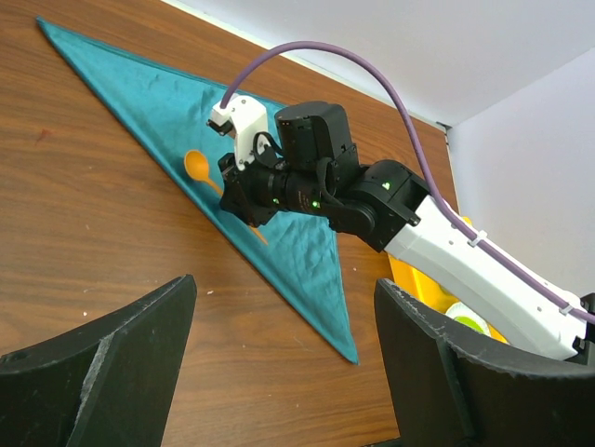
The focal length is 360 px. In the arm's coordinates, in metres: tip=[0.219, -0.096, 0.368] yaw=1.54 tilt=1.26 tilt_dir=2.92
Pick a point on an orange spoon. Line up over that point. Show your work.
Orange spoon: pixel (195, 160)
Going straight down, the gripper lands at: (132, 337)
Offset right in the image: about 0.042 m
Offset up in the image: about 0.242 m
Image right, in the arm's axes = (cos(yaw), sin(yaw)) = (cos(1.54), sin(1.54)) = (0.031, 1.000)
Image up, in the arm's axes = (-sin(yaw), cos(yaw)) = (-1.000, 0.031)
Move = offset right * image right + offset up * image up = 0.042 * (0.031, 1.000) + 0.242 * (-1.000, 0.031) = (-0.241, 0.050) m
New position = tip + move = (0.219, -0.096) + (-0.241, 0.050) = (-0.022, -0.046) m
Distance to move = sqrt((-0.241)^2 + 0.050^2) = 0.246 m
Lined up already (within 0.02 m)? 0.246 >= 0.02, so no
